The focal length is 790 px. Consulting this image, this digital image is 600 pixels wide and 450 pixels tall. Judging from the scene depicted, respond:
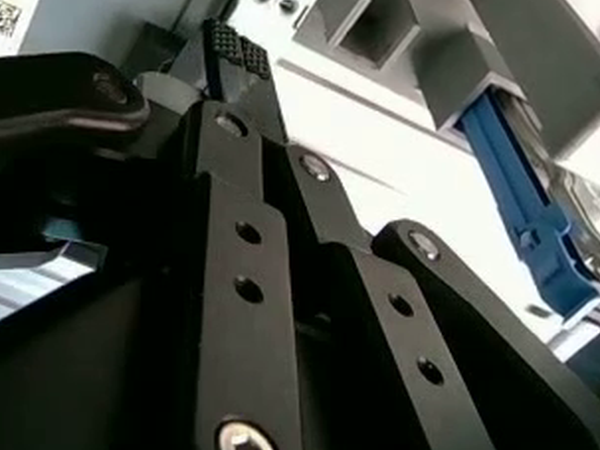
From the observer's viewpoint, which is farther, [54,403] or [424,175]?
[424,175]

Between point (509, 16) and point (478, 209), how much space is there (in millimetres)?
160

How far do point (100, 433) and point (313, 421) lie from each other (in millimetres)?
24

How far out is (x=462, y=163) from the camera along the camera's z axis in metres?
0.446

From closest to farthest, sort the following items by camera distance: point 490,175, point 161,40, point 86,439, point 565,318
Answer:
point 86,439 → point 161,40 → point 565,318 → point 490,175

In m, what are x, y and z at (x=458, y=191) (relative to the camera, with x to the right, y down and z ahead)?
(0.087, -0.020, 0.458)

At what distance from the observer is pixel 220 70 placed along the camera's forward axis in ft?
0.471

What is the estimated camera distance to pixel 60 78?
0.346ft

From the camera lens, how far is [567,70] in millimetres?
278

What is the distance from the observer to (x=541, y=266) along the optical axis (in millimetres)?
291

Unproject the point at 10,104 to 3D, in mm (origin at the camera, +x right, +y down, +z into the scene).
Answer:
(-37, -15, 95)

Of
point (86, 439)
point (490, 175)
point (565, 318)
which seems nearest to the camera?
point (86, 439)

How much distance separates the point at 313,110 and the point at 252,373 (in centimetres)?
34.8

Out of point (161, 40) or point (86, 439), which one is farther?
point (161, 40)

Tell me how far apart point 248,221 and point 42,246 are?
2.9cm

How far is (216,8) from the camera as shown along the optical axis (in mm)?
201

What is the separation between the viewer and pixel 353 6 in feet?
1.084

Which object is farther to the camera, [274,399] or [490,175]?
[490,175]

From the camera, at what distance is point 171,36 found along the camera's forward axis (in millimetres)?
203

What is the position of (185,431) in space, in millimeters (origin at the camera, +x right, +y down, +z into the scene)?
(-9, 16, 65)

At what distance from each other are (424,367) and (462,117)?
294 mm

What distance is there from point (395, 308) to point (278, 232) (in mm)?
16

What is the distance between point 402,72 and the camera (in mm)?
398
